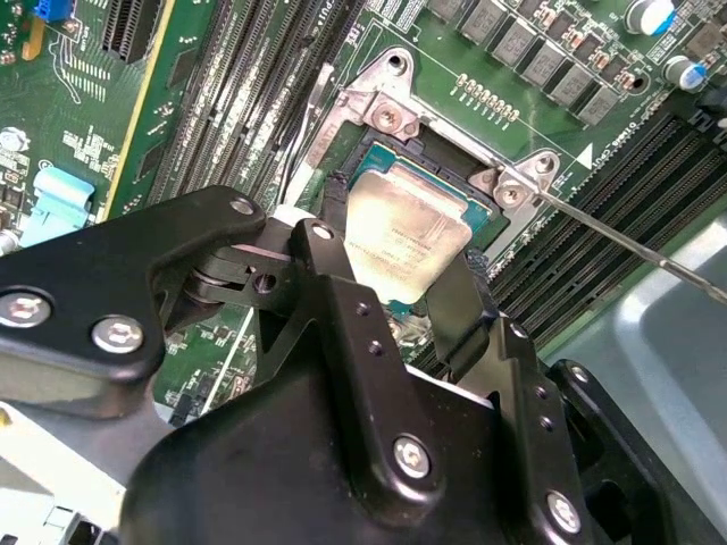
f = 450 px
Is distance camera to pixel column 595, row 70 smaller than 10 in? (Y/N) Y
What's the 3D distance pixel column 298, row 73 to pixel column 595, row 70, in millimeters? 83 mm
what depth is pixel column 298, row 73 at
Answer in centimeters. 12.7 cm
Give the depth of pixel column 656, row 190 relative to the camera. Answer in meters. 0.144 m
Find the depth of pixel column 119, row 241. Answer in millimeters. 77 mm
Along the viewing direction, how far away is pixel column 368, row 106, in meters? 0.132 m
